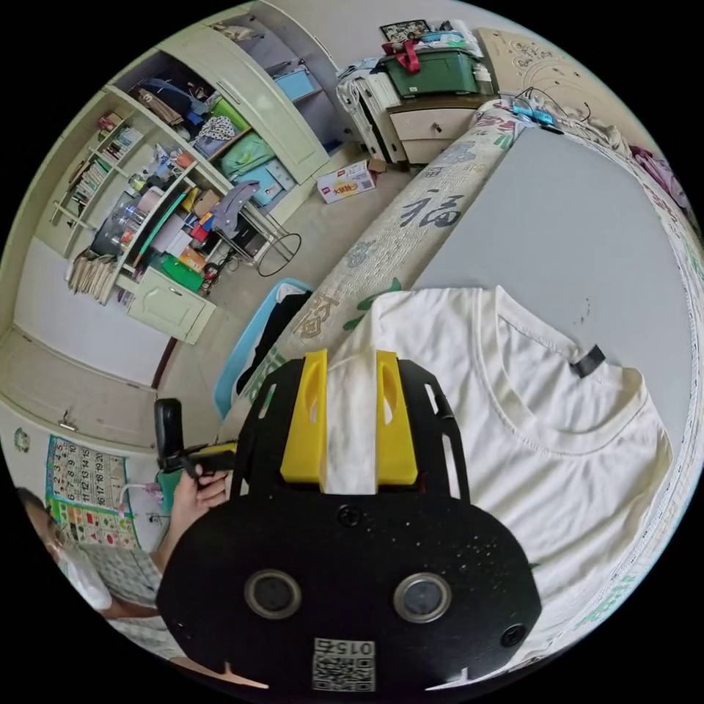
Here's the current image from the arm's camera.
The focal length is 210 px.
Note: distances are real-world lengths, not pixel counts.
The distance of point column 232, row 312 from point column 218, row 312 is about 8.6 in.
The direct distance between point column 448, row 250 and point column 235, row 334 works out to 50.6 in.
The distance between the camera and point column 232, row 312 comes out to 50.4 in.
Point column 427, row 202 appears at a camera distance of 10.8 in.
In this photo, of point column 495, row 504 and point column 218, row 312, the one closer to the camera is point column 495, row 504.
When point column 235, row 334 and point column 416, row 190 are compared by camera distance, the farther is point column 235, row 334.
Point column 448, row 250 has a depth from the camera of 8.0 in.
